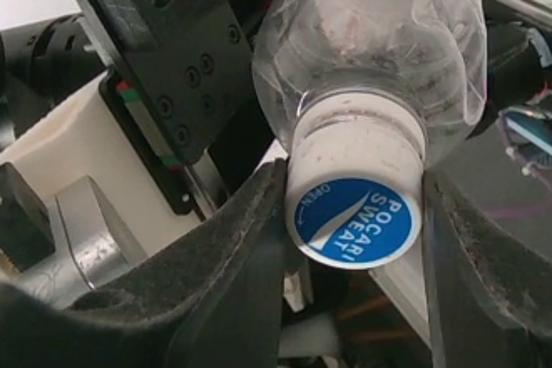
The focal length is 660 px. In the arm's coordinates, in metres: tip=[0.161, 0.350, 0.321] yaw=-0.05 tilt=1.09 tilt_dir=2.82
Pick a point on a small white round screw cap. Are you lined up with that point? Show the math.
Small white round screw cap: at (350, 196)
Where the gripper would land if lowered vertically: right of the picture
Offset right in the picture ≈ 0.012 m, ignoring height (the point only appears left of the landing spot because of the viewpoint)
Offset up in the picture ≈ 0.008 m
Picture right, in the arm's axes = (cos(yaw), sin(yaw)) = (cos(-0.05), sin(-0.05)) = (0.999, -0.050)
Picture up, in the arm's axes = (-sin(yaw), cos(yaw)) = (0.050, 0.999)
Move = offset right × picture right + offset up × picture up = 0.012 × (0.999, -0.050) + 0.008 × (0.050, 0.999) = (0.012, 0.007) m
Goal = tip + move = (0.161, 0.350) + (0.012, 0.007) = (0.173, 0.357) m
Length of the move = √(0.012² + 0.007²) = 0.014 m
Lined up (within 0.02 m)? 0.014 < 0.02, so yes
